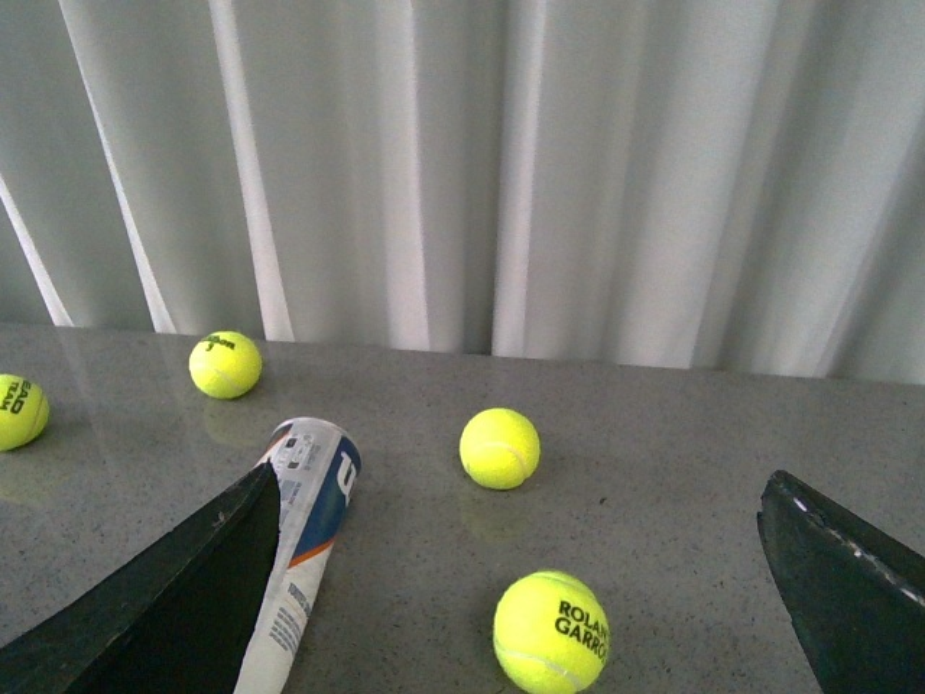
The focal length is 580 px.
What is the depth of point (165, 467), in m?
0.500
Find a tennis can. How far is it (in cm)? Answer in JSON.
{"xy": [301, 550], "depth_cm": 36.4}
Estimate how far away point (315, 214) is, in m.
0.626
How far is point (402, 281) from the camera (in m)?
0.652
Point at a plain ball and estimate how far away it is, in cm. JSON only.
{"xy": [499, 447], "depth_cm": 45.5}
